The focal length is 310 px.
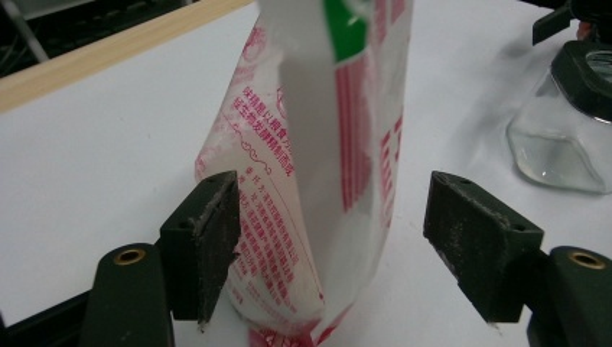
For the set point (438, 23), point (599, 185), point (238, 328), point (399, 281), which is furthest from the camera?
point (438, 23)

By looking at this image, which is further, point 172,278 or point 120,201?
point 120,201

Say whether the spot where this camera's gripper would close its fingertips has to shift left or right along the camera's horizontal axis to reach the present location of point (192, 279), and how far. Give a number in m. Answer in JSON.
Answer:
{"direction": "left", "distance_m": 0.036}

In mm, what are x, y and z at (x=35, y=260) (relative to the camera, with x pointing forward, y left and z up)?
(182, 158, -52)

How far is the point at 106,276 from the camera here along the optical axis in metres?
0.060

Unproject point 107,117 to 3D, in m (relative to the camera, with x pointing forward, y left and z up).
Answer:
(0.266, 0.169, 0.047)

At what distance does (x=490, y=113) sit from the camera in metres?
0.294

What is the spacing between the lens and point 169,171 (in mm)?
231

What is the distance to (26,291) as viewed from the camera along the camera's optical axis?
0.561ft

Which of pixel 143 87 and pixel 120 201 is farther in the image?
pixel 143 87

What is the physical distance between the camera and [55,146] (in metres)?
0.241

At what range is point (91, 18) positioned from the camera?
5.690 ft

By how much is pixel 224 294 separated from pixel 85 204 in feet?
0.389

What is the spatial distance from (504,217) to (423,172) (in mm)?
174

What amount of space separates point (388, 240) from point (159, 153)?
18.1cm

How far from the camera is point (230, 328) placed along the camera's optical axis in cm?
16.3

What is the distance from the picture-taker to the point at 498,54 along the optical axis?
0.368 meters

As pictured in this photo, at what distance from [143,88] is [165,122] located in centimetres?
5.6

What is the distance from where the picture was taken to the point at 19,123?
0.257 meters

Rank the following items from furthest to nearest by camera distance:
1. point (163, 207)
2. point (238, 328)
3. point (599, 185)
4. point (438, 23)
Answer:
point (438, 23), point (599, 185), point (163, 207), point (238, 328)

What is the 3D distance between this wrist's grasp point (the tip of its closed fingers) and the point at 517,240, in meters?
0.058

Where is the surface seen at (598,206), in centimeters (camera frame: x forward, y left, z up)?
(22.9, -21.6, -2.4)

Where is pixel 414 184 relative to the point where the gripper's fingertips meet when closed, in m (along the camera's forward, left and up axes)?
(0.121, -0.072, -0.002)

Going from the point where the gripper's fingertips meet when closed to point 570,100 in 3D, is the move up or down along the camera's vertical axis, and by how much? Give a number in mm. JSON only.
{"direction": "up", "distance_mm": 53}

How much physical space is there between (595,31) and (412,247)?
0.211 metres

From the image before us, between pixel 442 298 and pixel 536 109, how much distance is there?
221 mm

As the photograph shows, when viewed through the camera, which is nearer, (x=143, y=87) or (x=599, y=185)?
(x=599, y=185)
